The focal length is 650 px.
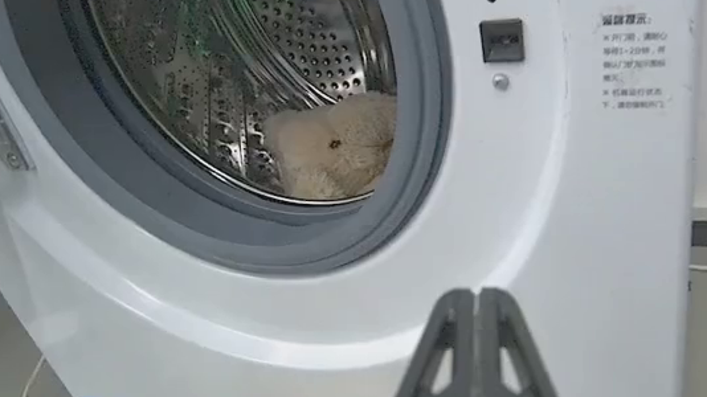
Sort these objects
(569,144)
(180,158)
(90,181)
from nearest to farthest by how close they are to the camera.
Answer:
(569,144)
(90,181)
(180,158)

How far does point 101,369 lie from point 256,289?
232 mm

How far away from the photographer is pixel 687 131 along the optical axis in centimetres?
30.2

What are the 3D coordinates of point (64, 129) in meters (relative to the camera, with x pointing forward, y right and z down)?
(0.525, -0.210, -0.050)

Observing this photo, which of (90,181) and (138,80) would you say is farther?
(138,80)

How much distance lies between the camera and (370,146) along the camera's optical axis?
0.640 meters

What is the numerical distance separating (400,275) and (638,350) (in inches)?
6.68

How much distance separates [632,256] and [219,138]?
0.447m

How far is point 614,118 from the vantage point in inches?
12.36

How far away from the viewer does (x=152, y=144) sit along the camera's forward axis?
0.588 m

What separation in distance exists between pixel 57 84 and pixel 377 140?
266 mm

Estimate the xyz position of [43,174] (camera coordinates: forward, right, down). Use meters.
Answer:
(0.569, -0.245, -0.018)

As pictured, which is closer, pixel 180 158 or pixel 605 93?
pixel 605 93

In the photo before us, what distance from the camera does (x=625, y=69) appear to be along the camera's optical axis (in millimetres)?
300

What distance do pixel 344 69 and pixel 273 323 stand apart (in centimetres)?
38.2

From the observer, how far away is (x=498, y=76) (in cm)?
35.0

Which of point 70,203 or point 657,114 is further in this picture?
point 70,203

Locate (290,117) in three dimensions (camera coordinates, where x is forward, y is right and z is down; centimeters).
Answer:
(68.1, -6.0, -8.0)

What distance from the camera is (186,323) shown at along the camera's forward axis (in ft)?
1.895

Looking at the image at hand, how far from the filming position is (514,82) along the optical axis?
35.0 cm

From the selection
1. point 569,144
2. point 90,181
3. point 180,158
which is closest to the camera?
point 569,144

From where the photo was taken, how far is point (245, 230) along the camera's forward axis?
538mm

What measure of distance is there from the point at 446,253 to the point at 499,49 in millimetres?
143
